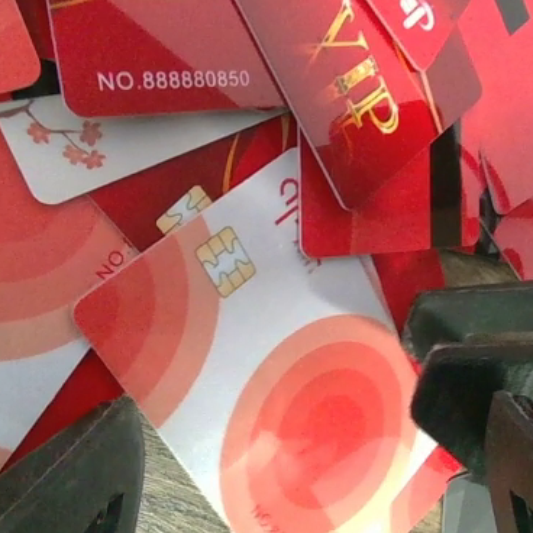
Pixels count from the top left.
If the red credit card at (x=358, y=105) were in the middle of the frame, which direction, left or right, would the camera turn to put the red VIP card at (x=152, y=39) there instead?
[1] right
[2] left
[2] left
Looking at a see-through print of this image from behind, is the white card at (x=68, y=155) to the right or left of the red credit card at (x=358, y=105)?
[1] left
[2] right
[2] right
A horizontal scan of the image sees the red VIP card at (x=152, y=39) before the white card at (x=68, y=155). At which edge, left or right, does the scan finish?
[1] right
[2] left
[2] left
